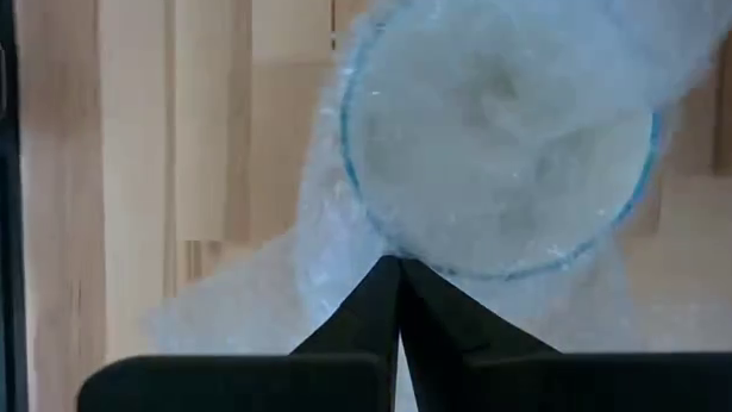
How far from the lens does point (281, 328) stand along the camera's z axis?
0.213m

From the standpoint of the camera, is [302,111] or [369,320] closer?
[369,320]

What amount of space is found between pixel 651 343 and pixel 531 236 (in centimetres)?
8.8

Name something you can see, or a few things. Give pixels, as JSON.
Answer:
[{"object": "bubble wrap", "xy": [396, 249]}]

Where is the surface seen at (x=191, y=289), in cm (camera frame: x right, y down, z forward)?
(-9.8, 4.7, 21.6)

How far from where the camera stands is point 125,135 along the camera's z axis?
216mm

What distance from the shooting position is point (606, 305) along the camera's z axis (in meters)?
0.202

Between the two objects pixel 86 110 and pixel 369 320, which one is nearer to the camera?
pixel 369 320

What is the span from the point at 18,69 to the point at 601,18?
1.039ft

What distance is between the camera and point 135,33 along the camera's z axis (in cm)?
21.4

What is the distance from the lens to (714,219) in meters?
0.197

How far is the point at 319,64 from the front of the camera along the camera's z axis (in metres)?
0.208

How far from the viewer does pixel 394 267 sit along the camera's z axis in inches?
3.68

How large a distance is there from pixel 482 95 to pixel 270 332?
0.169 m

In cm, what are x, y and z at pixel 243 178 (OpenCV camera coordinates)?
(-6.7, -1.5, 21.2)

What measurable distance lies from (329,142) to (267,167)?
1.45 inches

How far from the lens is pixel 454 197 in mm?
196
